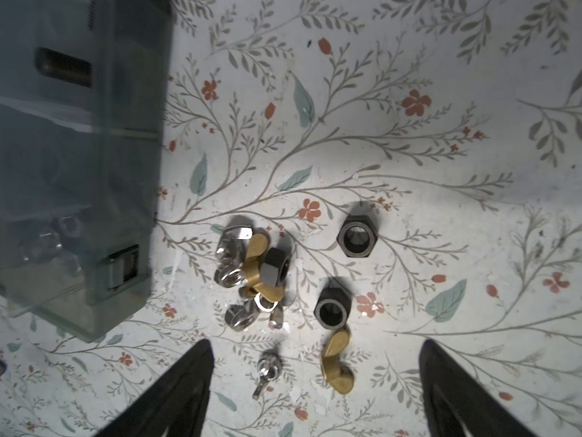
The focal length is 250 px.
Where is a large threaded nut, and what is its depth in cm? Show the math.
Pixel: (333, 308)
Endpoints: (325, 328), (340, 289)
Size in the image = sqrt((340 - 325)^2 + (328 - 289)^2) = 42 px
Actual size: about 2.7 cm
Depth = focal length * actual size / size in the image = 250 * 2.7 / 42 = 16.1 cm
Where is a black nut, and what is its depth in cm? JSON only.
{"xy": [357, 239], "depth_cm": 16.6}
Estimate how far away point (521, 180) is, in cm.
13.7
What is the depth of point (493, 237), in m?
0.146
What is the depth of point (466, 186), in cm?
14.5
